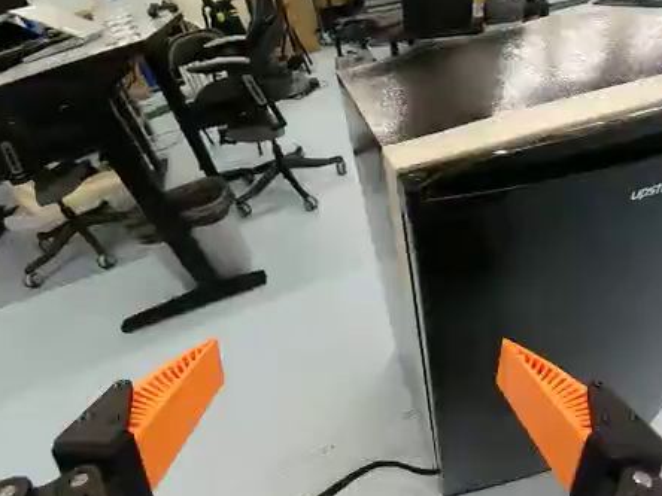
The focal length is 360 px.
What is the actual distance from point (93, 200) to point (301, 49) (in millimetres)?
2812

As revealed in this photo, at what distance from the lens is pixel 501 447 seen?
60.2 cm

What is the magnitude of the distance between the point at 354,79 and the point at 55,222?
243.4 cm

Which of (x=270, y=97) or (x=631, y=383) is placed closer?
(x=631, y=383)

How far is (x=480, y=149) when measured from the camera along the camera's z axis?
29.3 centimetres

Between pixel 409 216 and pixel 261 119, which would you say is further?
pixel 261 119

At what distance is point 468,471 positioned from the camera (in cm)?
65.7

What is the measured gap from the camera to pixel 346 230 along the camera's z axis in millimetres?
1653

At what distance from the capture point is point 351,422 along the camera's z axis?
947 millimetres

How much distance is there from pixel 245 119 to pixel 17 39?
97.0 centimetres

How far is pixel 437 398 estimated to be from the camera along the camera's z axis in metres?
0.469

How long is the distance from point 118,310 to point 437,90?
1598 mm

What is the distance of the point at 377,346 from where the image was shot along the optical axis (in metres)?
1.114

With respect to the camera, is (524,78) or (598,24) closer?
(524,78)

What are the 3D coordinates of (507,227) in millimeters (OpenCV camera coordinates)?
(156, -18, 302)

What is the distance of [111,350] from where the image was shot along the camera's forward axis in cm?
139.8

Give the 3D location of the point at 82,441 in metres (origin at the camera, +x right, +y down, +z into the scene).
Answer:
(-0.077, 0.061, 0.114)

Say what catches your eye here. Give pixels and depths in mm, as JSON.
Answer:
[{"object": "black rolling chair", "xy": [252, 99], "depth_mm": 1581}]
